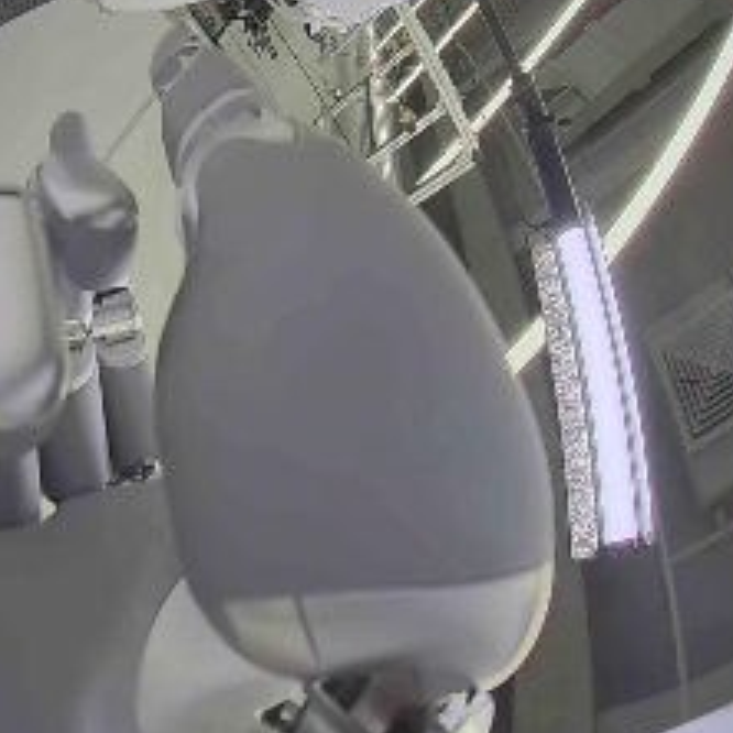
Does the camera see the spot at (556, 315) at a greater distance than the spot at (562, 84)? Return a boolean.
false
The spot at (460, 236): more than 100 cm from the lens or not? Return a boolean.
true
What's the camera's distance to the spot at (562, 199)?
approx. 64 cm
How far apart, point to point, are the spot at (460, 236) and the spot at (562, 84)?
approx. 124 cm
